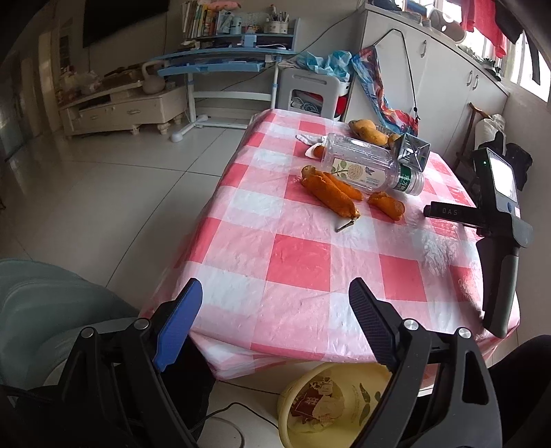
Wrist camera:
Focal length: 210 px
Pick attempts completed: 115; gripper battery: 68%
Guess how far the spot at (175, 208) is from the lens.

The spot at (175, 208) lies at roughly 804mm from the camera.

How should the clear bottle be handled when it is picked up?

It should be gripped gently around the middle of its body so that it is neither crushed nor allowed to roll away.

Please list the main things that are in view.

The view includes a checkered tablecloth on a table, a clear bottle, several orange vegetable-like items, a shiny silver object, a round basin, a desk with books, and white cabinets.

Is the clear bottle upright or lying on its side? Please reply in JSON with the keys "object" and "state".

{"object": "clear bottle", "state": "lying on its side"}

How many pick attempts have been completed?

A total of 115 pick attempts have been completed.

